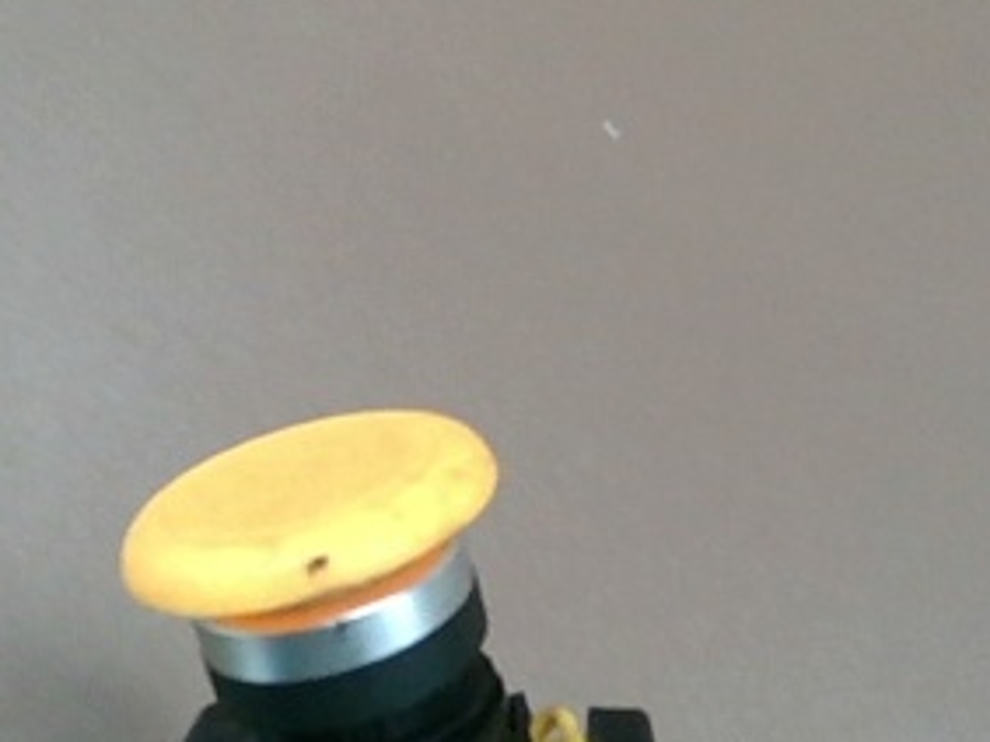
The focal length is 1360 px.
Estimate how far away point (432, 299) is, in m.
0.328
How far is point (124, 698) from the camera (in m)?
0.287
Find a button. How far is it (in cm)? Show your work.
Pixel: (313, 516)
Edges: (134, 596), (483, 442)
Size in pixels = √((483 - 134)² + (596 - 442)²) = 381 px
Physical size ≈ 3.6 cm
Distance from the camera = focal length · physical size / size in pixels = 1360 · 3.6 / 381 = 12.9 cm
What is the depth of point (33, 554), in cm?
29.9
